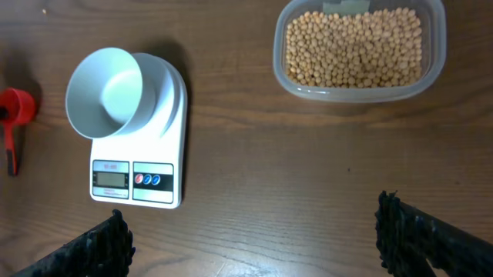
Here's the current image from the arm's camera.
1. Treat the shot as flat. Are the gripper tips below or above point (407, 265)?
above
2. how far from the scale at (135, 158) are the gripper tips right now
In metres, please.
0.307
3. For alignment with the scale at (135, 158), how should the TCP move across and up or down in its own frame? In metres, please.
0.157 to the left; 0.105 down
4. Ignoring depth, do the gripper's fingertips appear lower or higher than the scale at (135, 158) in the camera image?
lower
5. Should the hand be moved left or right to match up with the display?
left
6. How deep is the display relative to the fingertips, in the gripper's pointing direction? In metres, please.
0.238
